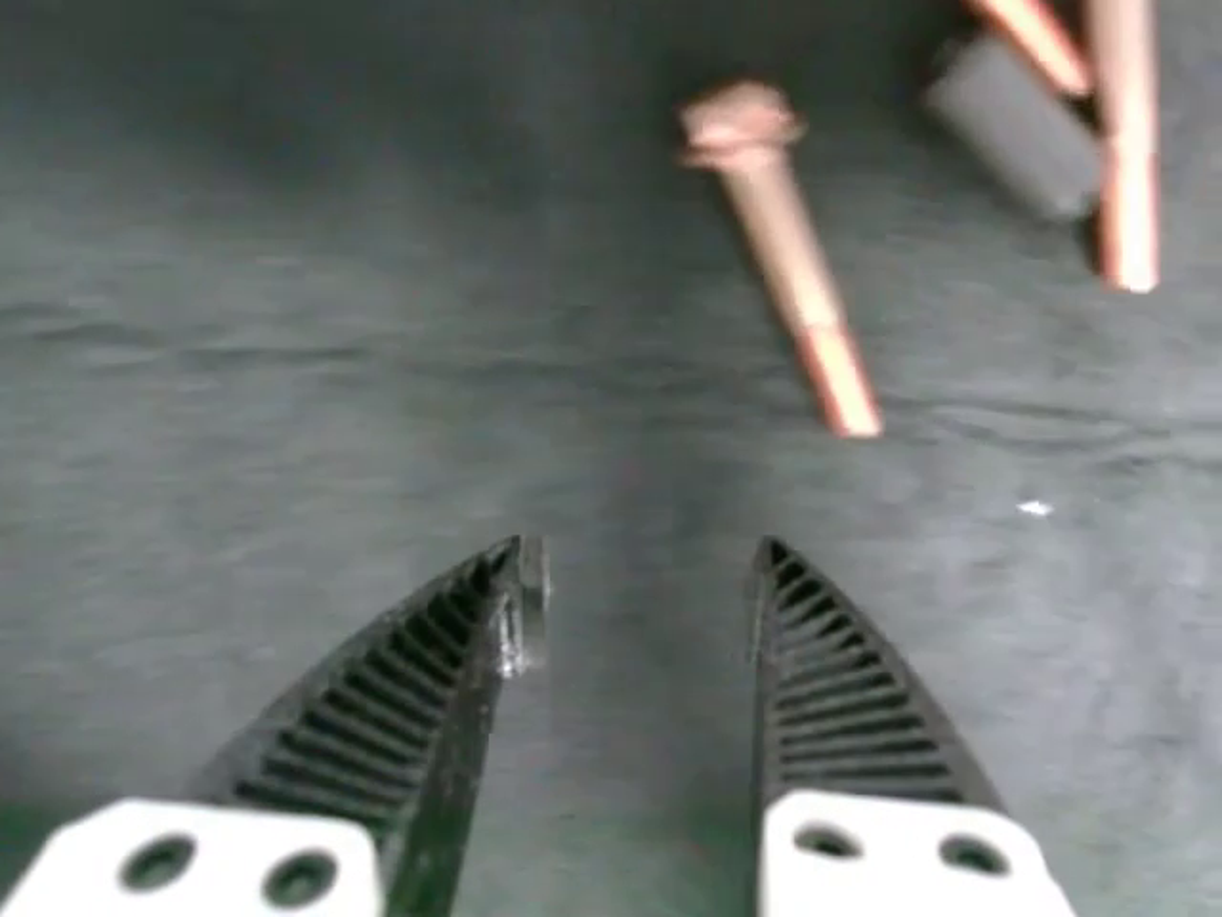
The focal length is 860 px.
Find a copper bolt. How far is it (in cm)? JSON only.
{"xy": [783, 268], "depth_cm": 17.2}
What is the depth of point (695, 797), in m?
0.230
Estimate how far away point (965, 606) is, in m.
0.209
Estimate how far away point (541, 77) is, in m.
0.164
